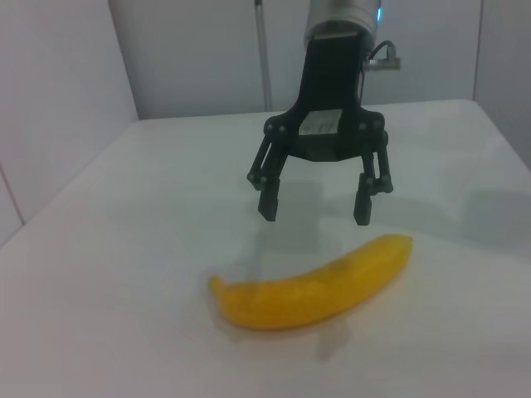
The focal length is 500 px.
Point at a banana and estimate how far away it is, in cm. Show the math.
Position in the image: (307, 292)
Endpoints: (220, 310), (404, 266)
Apparent size = sqrt((404 - 220)^2 + (310 - 266)^2) = 189 px
Physical size: about 16.3 cm
Distance = focal length * physical size / apparent size = 500 * 16.3 / 189 = 43.1 cm
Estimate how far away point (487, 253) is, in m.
0.457
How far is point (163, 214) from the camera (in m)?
0.595
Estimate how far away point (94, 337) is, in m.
0.425
